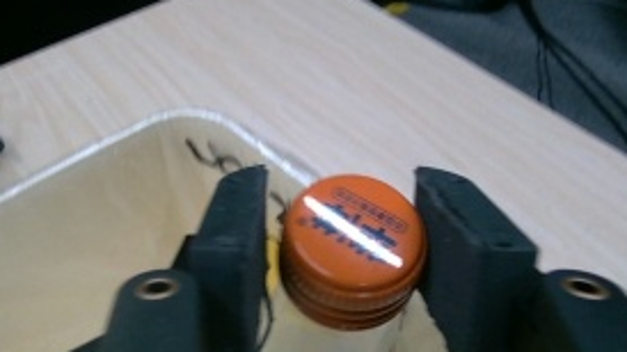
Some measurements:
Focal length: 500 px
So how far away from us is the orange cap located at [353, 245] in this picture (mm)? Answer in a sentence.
The camera is separated from the orange cap located at [353, 245] by 86 mm.
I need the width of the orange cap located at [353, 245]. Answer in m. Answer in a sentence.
The true width of the orange cap located at [353, 245] is 0.025 m.
